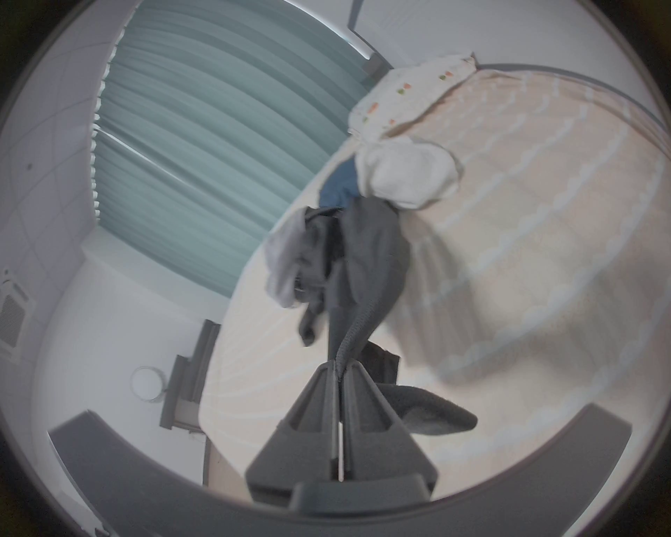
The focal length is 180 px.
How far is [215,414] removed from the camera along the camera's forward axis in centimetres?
60.3

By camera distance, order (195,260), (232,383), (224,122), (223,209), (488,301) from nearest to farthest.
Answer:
(488,301) → (232,383) → (224,122) → (223,209) → (195,260)

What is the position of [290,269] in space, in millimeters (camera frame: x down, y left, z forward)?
(1, 100, 401)

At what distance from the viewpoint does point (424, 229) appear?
24.1 cm

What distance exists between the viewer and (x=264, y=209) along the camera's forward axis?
1.613 m

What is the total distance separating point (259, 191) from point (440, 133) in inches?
60.81

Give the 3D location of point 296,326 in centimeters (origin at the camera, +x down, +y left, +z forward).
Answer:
(13.2, 8.7, 39.7)

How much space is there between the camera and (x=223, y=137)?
109.7 cm

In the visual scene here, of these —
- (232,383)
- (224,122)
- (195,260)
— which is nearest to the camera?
(232,383)

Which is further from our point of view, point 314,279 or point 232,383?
point 232,383

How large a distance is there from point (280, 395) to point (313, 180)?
1111 millimetres

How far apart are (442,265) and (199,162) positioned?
6.232 ft

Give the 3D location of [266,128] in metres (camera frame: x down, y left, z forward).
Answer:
(-1.054, 0.516, 1.096)

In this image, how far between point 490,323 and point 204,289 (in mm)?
3231

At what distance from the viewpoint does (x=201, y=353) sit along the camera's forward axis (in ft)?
6.679

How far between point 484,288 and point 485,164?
187 mm

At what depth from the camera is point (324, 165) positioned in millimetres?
1341

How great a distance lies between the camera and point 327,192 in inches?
15.24

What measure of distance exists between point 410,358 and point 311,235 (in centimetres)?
27.7

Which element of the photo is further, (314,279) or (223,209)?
(223,209)

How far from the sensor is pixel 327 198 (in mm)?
389

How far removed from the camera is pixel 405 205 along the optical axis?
0.857 ft

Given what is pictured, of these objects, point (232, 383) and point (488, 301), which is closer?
point (488, 301)
